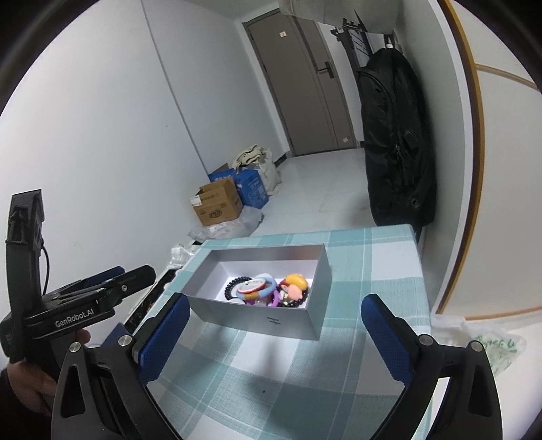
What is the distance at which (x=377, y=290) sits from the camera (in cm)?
23.1

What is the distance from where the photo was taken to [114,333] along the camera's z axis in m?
0.699

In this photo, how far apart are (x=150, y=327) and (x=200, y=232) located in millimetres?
1274

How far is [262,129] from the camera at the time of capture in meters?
2.084

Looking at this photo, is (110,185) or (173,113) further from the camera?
(173,113)

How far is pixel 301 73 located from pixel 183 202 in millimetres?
1935

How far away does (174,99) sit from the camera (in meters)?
1.092

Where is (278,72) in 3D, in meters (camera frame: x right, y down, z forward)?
(0.016, -1.909, 1.910)

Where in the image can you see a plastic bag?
(491,345)

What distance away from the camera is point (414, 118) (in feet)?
0.946

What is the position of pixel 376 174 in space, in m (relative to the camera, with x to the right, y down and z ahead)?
(0.219, -0.134, 0.411)

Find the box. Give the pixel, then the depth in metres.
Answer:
(257, 320), 0.215 metres

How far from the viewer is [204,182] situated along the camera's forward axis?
1395 millimetres

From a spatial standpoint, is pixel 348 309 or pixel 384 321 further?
pixel 348 309

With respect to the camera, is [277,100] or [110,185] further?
[277,100]

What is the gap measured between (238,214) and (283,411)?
3.917 feet

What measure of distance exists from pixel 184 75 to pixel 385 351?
1.788 metres

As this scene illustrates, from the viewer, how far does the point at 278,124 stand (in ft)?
7.630

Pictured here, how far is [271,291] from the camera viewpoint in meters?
0.258
